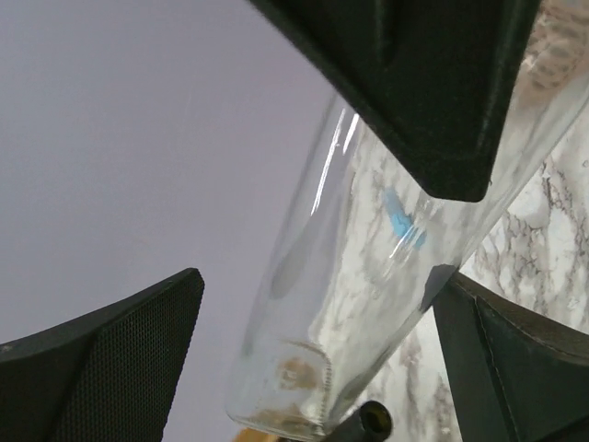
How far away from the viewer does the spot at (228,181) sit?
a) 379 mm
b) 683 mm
b
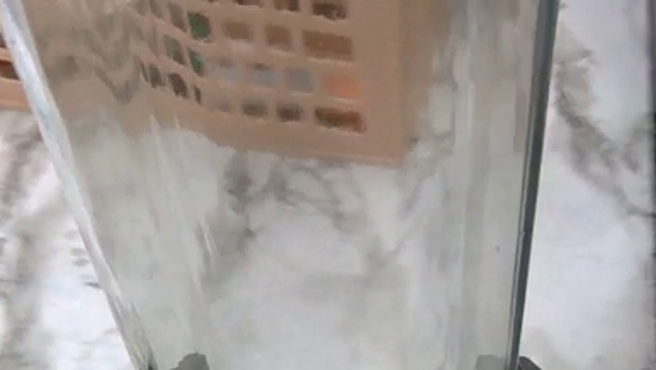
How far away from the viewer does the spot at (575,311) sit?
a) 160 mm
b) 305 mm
b
